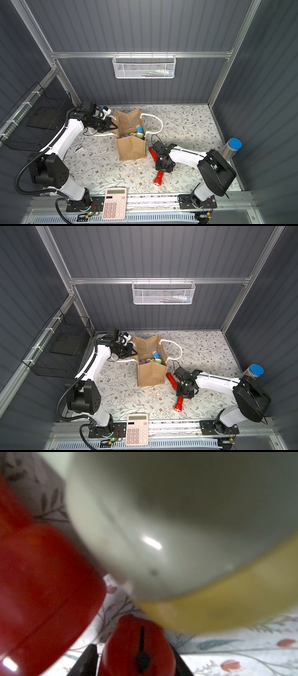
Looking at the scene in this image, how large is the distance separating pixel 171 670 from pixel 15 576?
2.68 inches

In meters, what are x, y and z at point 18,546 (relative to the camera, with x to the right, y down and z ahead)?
(-0.036, -0.004, 0.036)

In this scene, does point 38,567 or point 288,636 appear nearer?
point 38,567

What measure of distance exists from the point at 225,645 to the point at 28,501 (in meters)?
0.124

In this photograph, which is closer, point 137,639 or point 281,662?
point 137,639

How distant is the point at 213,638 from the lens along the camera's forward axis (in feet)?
0.293

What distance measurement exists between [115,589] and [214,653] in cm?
7.2

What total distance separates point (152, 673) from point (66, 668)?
9.7cm

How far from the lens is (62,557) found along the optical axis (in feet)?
0.138

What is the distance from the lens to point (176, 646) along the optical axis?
94 millimetres

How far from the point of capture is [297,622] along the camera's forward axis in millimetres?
81

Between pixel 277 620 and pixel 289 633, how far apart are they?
11 mm

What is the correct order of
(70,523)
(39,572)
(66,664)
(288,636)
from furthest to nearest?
(66,664), (288,636), (70,523), (39,572)

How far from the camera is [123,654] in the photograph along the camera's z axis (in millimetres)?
64

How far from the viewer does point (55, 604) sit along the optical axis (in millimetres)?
37

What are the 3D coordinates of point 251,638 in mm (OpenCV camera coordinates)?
(56, 39, 88)

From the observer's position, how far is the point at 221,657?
96 millimetres

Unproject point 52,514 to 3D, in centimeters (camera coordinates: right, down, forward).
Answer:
(-4.3, -2.0, 6.1)

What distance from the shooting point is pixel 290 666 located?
9.6 cm

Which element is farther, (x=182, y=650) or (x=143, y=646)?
(x=182, y=650)

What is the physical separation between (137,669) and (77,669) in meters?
0.031

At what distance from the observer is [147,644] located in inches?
2.78

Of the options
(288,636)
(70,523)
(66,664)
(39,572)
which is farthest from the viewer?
(66,664)
